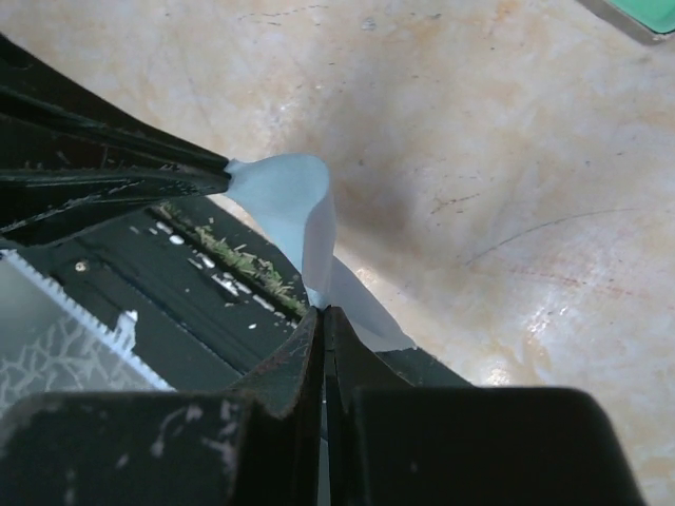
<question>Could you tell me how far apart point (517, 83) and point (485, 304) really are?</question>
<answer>The straight-line distance between point (517, 83) and point (485, 304) is 13.9 centimetres.</answer>
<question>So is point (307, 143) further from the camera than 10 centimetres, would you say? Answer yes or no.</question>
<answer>yes</answer>
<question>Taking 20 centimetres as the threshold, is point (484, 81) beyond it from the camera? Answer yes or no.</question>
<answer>yes</answer>
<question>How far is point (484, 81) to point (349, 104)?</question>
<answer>Between point (484, 81) and point (349, 104), the distance is 8.8 centimetres.</answer>
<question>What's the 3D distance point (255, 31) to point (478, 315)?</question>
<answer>A straight line from point (255, 31) to point (478, 315) would be 25.4 centimetres long.</answer>
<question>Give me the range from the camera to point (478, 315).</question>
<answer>In camera coordinates, point (478, 315) has a depth of 27.4 centimetres.</answer>
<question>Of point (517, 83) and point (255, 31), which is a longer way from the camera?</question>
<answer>Checking point (517, 83) against point (255, 31), the farther from the camera turns out to be point (255, 31).</answer>
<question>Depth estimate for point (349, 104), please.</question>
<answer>From where the picture was taken, point (349, 104) is about 28.2 centimetres away.</answer>
